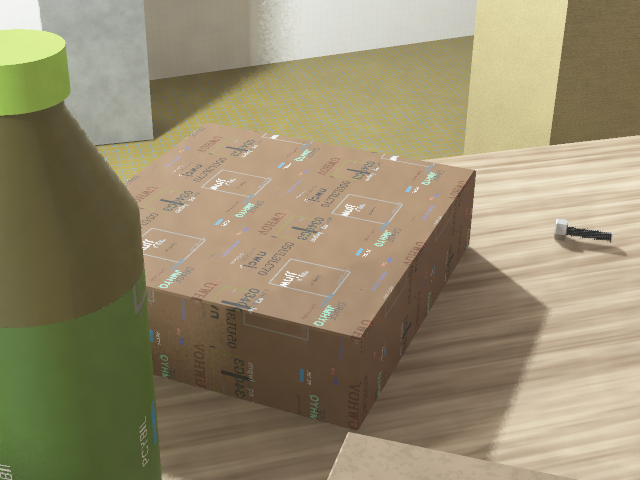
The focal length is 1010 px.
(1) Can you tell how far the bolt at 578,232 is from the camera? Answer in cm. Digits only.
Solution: 51
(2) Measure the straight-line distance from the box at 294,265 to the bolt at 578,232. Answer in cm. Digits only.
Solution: 18
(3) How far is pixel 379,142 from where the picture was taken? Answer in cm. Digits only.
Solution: 226
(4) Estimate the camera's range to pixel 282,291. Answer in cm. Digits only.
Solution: 39
